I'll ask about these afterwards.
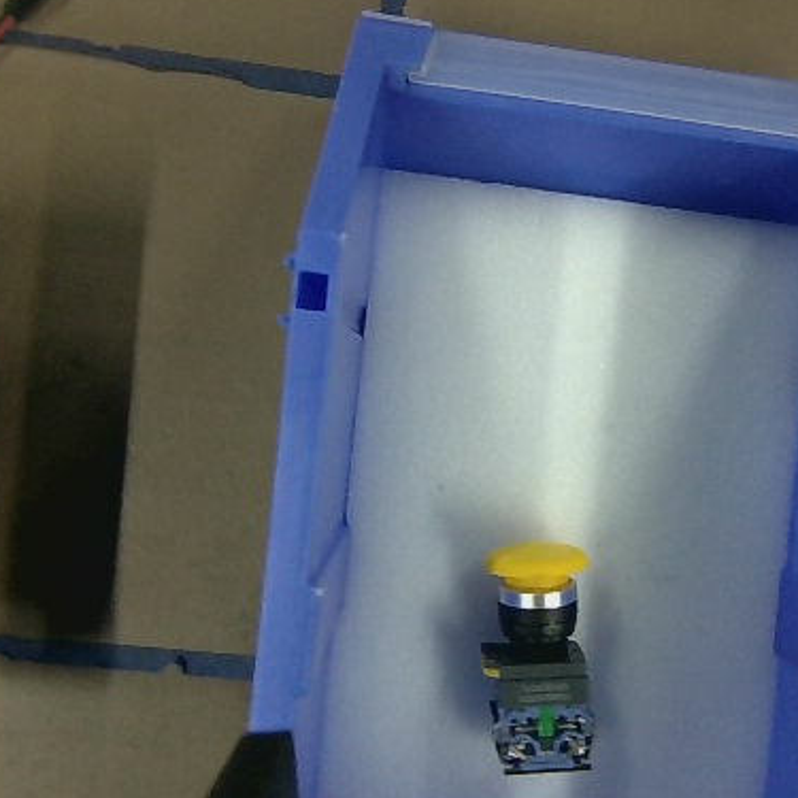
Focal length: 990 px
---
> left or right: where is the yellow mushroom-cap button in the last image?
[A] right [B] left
[A] right
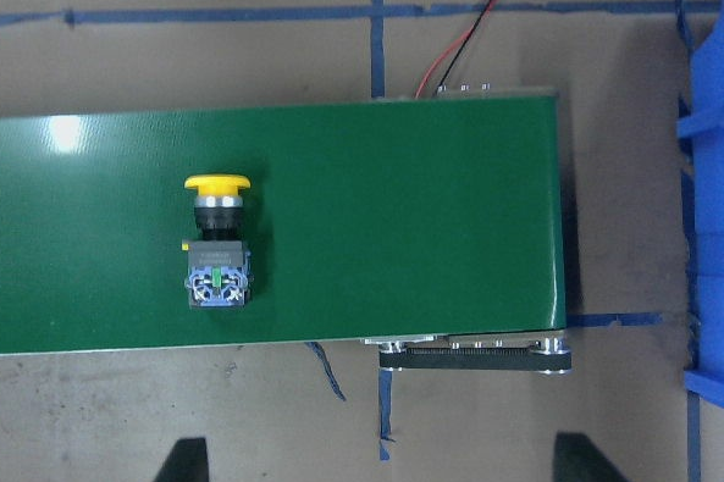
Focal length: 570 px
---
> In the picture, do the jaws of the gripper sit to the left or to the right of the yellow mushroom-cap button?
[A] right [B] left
[A] right
